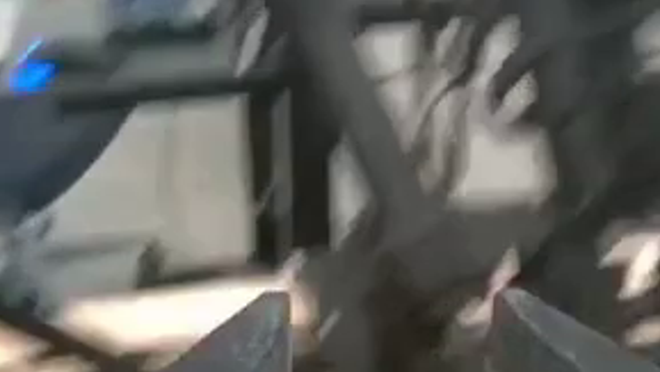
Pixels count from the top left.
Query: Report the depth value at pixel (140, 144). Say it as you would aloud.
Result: Ninety-nine inches
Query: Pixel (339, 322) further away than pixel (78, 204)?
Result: No
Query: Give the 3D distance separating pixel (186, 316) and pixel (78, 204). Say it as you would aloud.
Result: Sixty-six inches
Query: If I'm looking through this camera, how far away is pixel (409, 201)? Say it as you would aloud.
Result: Twenty inches
